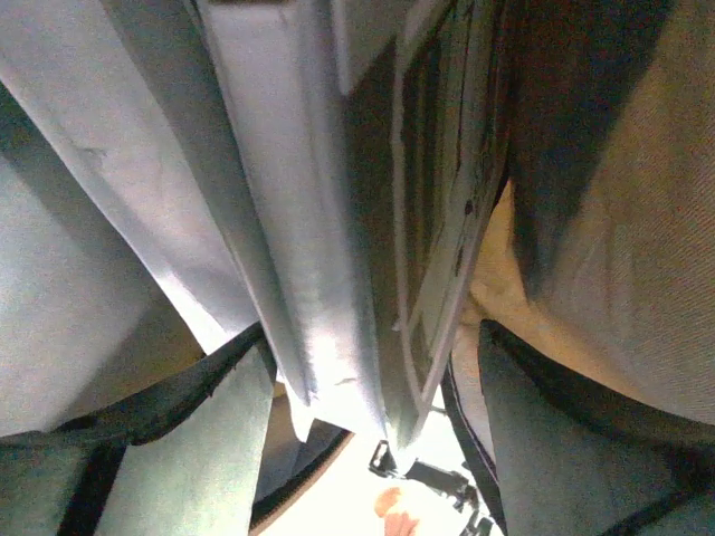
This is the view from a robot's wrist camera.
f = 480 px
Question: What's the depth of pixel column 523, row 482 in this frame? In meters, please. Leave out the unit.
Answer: 0.099

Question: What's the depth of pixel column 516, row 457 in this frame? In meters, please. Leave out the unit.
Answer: 0.104

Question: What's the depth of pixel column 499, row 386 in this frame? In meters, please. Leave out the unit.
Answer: 0.118

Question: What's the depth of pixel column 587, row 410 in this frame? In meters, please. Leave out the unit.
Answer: 0.075

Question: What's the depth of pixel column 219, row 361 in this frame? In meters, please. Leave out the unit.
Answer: 0.107

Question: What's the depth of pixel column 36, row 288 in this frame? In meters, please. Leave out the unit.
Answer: 0.162

